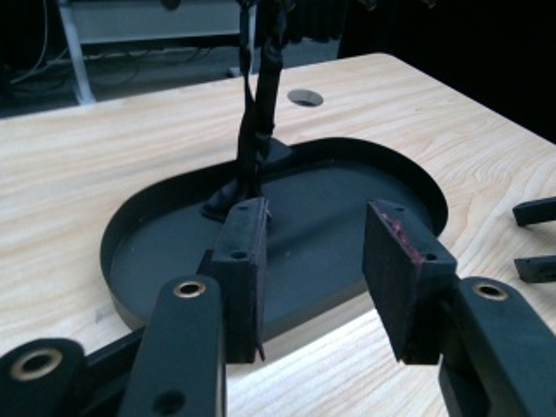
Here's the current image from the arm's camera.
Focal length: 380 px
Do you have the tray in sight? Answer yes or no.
yes
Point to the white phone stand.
not in frame
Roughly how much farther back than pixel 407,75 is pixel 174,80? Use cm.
119.9 cm
